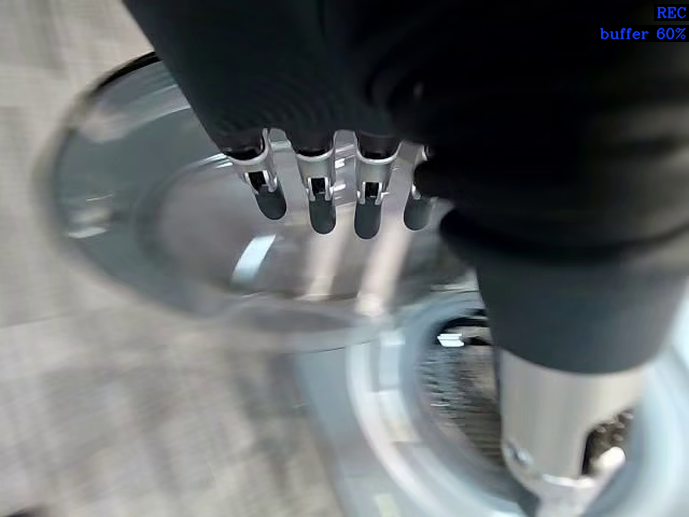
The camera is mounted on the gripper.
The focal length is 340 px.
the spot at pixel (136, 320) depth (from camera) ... 22.8in
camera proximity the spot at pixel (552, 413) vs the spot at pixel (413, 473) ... the spot at pixel (552, 413)
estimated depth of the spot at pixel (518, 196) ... 2.0in
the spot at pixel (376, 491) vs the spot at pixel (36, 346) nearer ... the spot at pixel (36, 346)
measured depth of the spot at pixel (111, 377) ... 20.7in
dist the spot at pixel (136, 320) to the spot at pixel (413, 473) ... 20.6in
